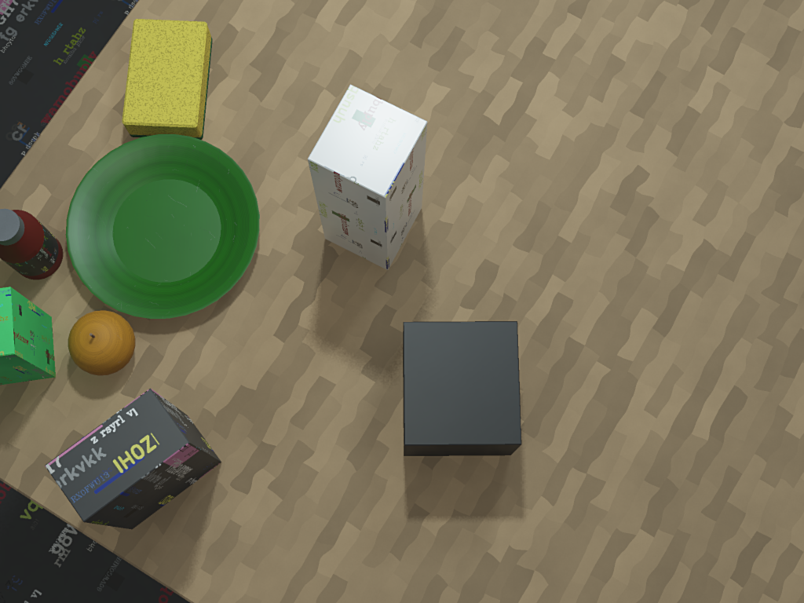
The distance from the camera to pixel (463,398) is 36.7 inches.
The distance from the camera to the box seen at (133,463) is 33.5 inches.
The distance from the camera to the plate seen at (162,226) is 41.7 inches.
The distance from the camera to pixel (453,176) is 42.4 inches.
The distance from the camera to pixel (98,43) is 83.1 inches.
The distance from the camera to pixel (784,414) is 40.3 inches.
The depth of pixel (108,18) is 83.6 inches.
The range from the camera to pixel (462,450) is 37.9 inches.
